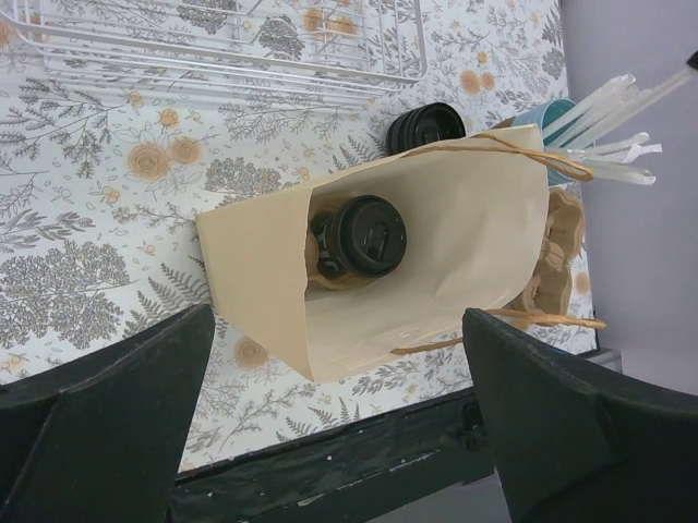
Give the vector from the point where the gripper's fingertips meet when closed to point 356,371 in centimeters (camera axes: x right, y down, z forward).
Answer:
(1.1, 4.8, 11.7)

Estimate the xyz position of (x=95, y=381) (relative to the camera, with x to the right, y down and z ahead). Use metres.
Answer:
(-0.046, 0.022, 0.080)

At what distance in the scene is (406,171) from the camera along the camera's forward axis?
0.429 meters

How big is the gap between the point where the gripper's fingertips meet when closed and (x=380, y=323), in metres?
0.211

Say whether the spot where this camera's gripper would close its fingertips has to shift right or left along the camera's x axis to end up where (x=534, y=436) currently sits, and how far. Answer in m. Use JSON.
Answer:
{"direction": "right", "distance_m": 0.045}

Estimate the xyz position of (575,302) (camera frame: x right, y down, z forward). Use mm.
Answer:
(423, 67, 766)

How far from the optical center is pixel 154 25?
466mm

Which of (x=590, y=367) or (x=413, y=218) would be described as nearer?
(x=590, y=367)

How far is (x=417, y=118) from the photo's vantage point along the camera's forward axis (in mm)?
527

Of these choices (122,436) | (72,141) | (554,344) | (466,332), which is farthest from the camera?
(554,344)

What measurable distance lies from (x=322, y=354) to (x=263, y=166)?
0.292m

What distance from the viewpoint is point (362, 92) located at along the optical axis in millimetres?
583

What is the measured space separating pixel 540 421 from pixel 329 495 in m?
0.510

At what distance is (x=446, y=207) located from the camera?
421mm

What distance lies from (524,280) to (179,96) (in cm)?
40.6

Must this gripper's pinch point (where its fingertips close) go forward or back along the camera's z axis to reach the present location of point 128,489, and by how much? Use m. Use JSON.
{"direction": "back", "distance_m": 0.058}

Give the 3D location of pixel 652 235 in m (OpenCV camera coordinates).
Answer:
(0.535, -0.051, 0.724)

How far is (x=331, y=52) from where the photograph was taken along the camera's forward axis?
0.564 metres

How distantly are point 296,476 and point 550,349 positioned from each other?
486 millimetres

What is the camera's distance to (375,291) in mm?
460

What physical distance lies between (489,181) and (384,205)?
11.2cm

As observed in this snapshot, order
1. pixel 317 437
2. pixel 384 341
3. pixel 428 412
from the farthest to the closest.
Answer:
pixel 428 412
pixel 317 437
pixel 384 341

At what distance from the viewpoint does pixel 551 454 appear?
8.7 cm

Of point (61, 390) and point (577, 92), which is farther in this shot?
point (577, 92)

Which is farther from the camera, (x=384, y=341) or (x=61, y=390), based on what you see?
(x=384, y=341)

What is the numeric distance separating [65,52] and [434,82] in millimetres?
475

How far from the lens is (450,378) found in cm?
62.6
